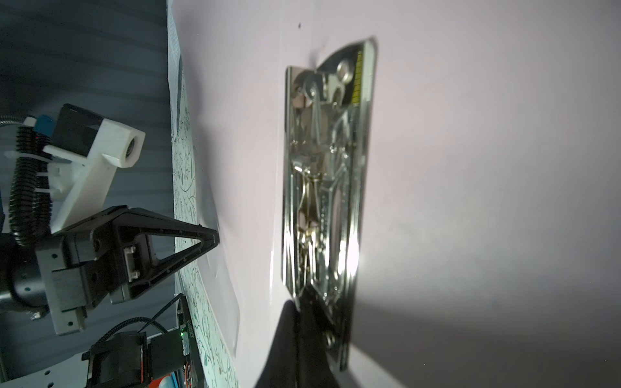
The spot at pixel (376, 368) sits 69 mm from the camera.
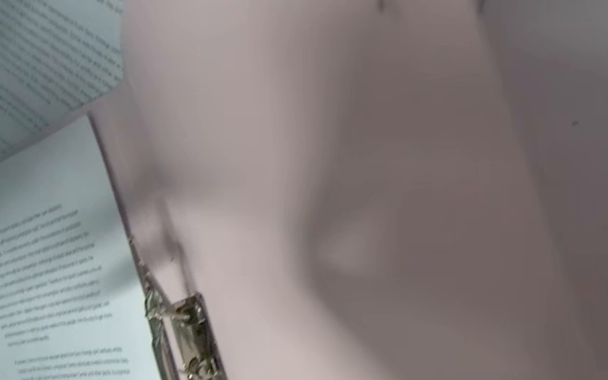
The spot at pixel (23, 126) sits 347 mm from the camera.
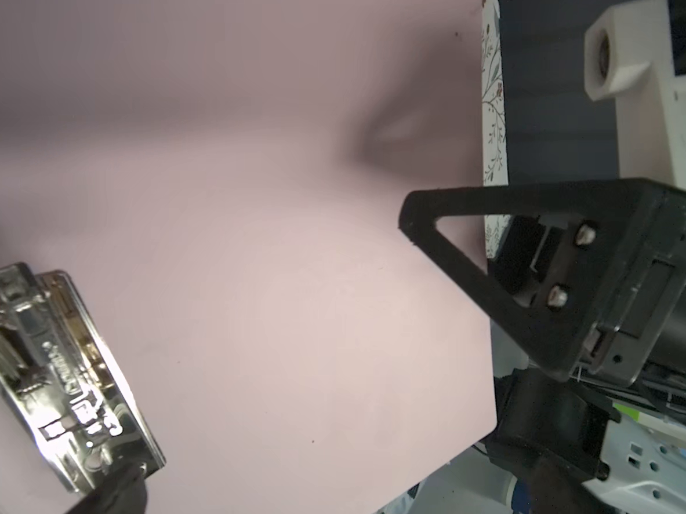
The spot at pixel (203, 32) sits 145 mm from the camera.
